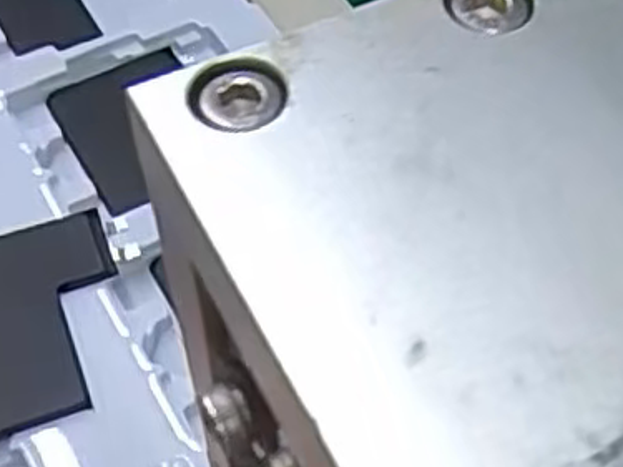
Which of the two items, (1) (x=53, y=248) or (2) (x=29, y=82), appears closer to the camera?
(1) (x=53, y=248)

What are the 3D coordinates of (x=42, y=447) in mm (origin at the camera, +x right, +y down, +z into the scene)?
(-85, 68, 327)

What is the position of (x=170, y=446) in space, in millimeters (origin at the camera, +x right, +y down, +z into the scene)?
(-44, 67, 325)

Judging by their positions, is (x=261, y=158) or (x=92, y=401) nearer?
(x=261, y=158)

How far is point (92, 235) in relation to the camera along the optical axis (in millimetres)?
370

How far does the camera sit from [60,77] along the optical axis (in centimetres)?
42.8

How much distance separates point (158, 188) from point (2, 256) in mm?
287

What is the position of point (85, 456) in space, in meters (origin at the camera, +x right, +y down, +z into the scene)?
(-0.071, 0.070, 0.326)

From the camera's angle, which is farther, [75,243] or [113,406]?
[75,243]

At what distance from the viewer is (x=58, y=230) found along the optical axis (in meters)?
0.374

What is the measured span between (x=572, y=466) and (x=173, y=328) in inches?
11.65

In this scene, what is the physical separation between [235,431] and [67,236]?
265 millimetres

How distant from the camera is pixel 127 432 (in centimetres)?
32.8

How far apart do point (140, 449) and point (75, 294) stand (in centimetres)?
6.3

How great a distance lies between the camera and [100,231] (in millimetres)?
373

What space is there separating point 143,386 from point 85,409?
20mm

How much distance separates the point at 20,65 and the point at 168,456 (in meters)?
0.194

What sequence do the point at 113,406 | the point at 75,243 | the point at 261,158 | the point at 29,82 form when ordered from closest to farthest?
the point at 261,158 → the point at 113,406 → the point at 75,243 → the point at 29,82

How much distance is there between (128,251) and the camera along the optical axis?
0.370 m

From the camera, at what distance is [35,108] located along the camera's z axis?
0.433 m

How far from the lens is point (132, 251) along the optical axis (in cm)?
37.0

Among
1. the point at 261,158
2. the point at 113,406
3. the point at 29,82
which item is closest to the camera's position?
the point at 261,158

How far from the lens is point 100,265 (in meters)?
0.365
